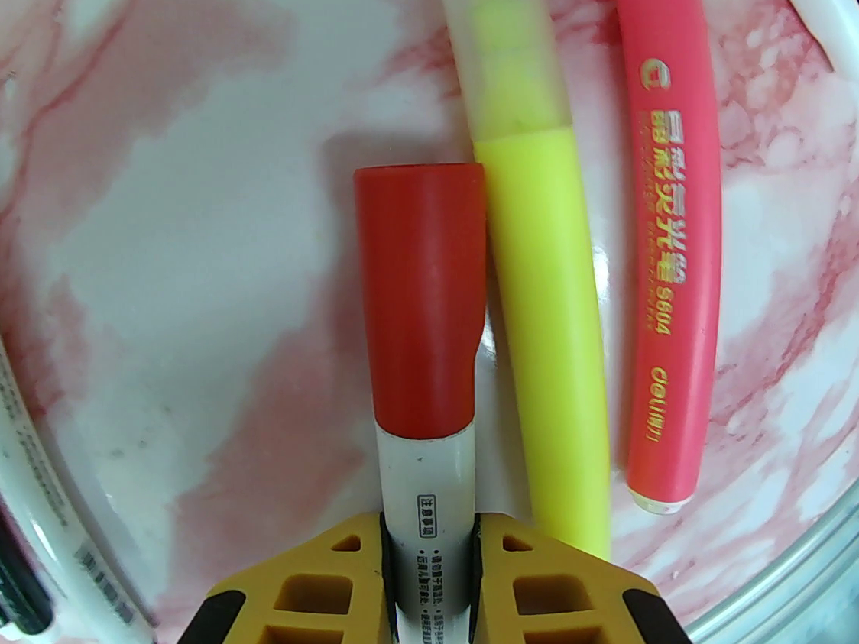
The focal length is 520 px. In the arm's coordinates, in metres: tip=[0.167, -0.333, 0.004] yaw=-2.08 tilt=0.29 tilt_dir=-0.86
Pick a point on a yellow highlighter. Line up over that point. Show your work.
Yellow highlighter: pixel (500, 27)
Spot straight below the gripper: (403, 519)
Offset right in the image: about 0.012 m
Offset up in the image: about 0.085 m
Image right, in the arm's axes = (cos(yaw), sin(yaw)) = (cos(-2.08), sin(-2.08)) = (-0.487, -0.873)
Image up, in the arm's axes = (-sin(yaw), cos(yaw)) = (0.873, -0.487)
Move = offset right * image right + offset up * image up = 0.012 * (-0.487, -0.873) + 0.085 * (0.873, -0.487) = (0.068, -0.052) m
New position = tip + move = (0.167, -0.333) + (0.068, -0.052) = (0.235, -0.385) m
Distance to move = sqrt(0.068^2 + (-0.052)^2) = 0.086 m
Lined up to begin with (within 0.02 m)? 0.086 >= 0.02, so no
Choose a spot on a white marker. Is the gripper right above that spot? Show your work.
White marker: pixel (66, 535)
Spot straight below the gripper: (403, 519)
Offset right in the image: about -0.072 m
Offset up in the image: about -0.004 m
Image right, in the arm's axes = (cos(yaw), sin(yaw)) = (cos(-2.08), sin(-2.08)) = (-0.487, -0.873)
Image up, in the arm's axes = (-sin(yaw), cos(yaw)) = (0.873, -0.487)
Move = offset right * image right + offset up * image up = -0.072 * (-0.487, -0.873) + (-0.004) * (0.873, -0.487) = (0.032, 0.065) m
New position = tip + move = (0.167, -0.333) + (0.032, 0.065) = (0.199, -0.268) m
Distance to move = sqrt(0.032^2 + 0.065^2) = 0.072 m
Lined up (within 0.02 m)? 0.072 >= 0.02, so no
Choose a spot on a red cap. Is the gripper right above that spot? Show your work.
Red cap: pixel (419, 215)
Spot straight below the gripper: (403, 519)
Offset right in the image: about 0.000 m
Offset up in the image: about 0.059 m
Image right, in the arm's axes = (cos(yaw), sin(yaw)) = (cos(-2.08), sin(-2.08)) = (-0.487, -0.873)
Image up, in the arm's axes = (-sin(yaw), cos(yaw)) = (0.873, -0.487)
Move = offset right * image right + offset up * image up = 0.000 * (-0.487, -0.873) + 0.059 * (0.873, -0.487) = (0.052, -0.029) m
New position = tip + move = (0.167, -0.333) + (0.052, -0.029) = (0.219, -0.362) m
Distance to move = sqrt(0.052^2 + (-0.029)^2) = 0.060 m
Lined up (within 0.02 m)? 0.060 >= 0.02, so no
